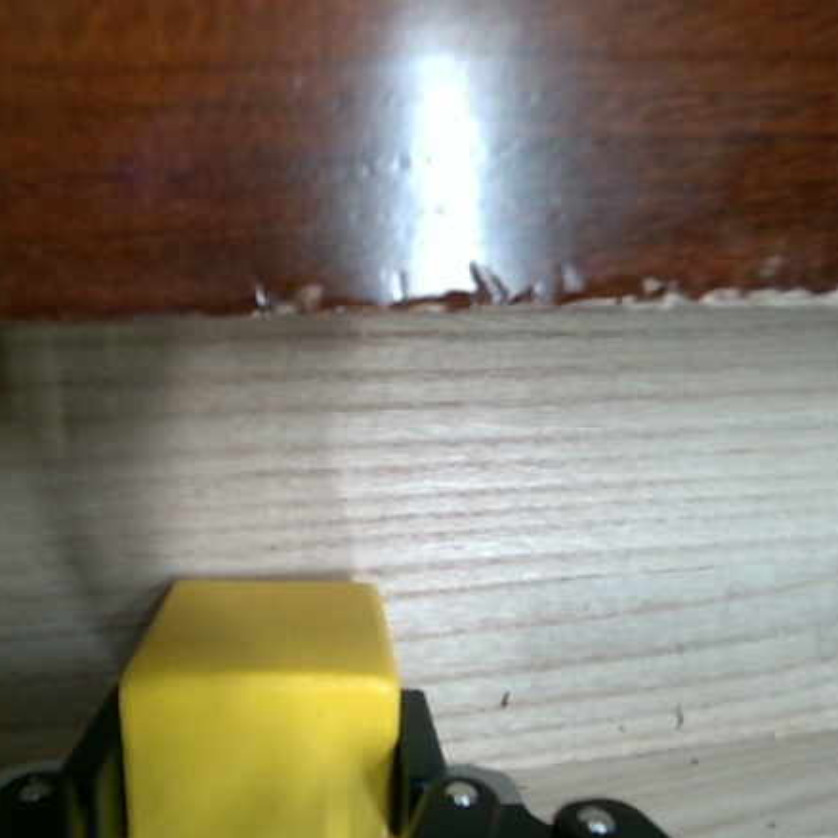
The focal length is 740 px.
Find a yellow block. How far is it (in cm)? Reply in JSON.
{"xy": [260, 686], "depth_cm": 12.9}
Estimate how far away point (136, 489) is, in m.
0.170
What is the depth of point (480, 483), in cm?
18.3
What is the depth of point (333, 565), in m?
0.181
